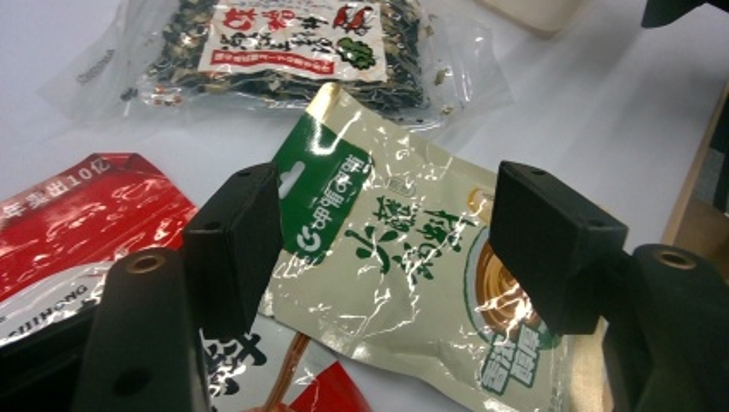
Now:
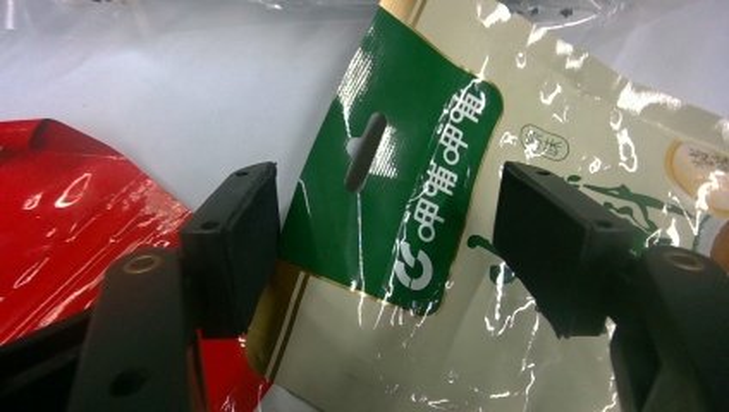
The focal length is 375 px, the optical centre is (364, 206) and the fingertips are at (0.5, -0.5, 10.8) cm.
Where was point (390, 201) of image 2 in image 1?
[301, 206]
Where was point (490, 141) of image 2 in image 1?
[365, 183]
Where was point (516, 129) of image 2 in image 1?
[383, 178]
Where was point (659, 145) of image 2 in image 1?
[465, 189]
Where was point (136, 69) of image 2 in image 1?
[181, 138]
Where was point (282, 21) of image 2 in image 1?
[263, 118]
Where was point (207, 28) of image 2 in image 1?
[222, 120]
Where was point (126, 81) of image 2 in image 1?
[175, 143]
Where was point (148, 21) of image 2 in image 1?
[191, 116]
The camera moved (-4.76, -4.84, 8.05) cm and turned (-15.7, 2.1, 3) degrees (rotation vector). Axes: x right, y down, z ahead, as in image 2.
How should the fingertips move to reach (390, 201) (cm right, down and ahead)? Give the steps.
In image 1: (301, 206)
Lens distortion: small
With the camera's turn undone = (301, 206) rotated by (15.7, -2.1, -3) degrees = (281, 104)
Disparity in x = 281 - 390 = -109 px
Pixels from centre = 281 - 364 = -83 px
Depth = (focal length * move right - pixels from centre * move ahead) / disparity = (375 * (-4.76) - (-83) * 8.05) / (-109) = (-1785 - (-668.15)) / (-109) = -1116.85 / (-109) = 10.2 cm
Right of the camera = (x - centre x) * depth / focal length = (390 - 364) * 10.2 / 375 = 0.7 cm
Down from the camera = (y - centre y) * depth / focal length = (201 - 206) * 10.2 / 375 = -0.1 cm
Offset = (right, down, depth) - fingertips = (0.7, -0.1, 10.2) - (0.5, -0.5, 10.8) = (0.2, 0.4, -0.6) cm
If I closed now, would that point be between the fingertips? yes
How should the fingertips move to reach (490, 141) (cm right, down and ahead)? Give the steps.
In image 1: (365, 183)
Lens distortion: small
With the camera's turn undone = (365, 183) rotated by (15.7, -2.1, -3) degrees = (347, 76)
Disparity in x = 347 - 490 = -143 px
Pixels from centre = 347 - 364 = -17 px
Depth = (focal length * move right - pixels from centre * move ahead) / disparity = (375 * (-4.76) - (-17) * 8.05) / (-143) = (-1785 - (-136.85)) / (-143) = -1648.15 / (-143) = 11.5 cm
Right of the camera = (x - centre x) * depth / focal length = (490 - 364) * 11.5 / 375 = 3.9 cm
Down from the camera = (y - centre y) * depth / focal length = (141 - 206) * 11.5 / 375 = -2.0 cm
Offset = (right, down, depth) - fingertips = (3.9, -2.0, 11.5) - (0.5, -0.5, 10.8) = (3.4, -1.5, 0.7) cm
If I closed now, would that point be between the fingertips? maybe
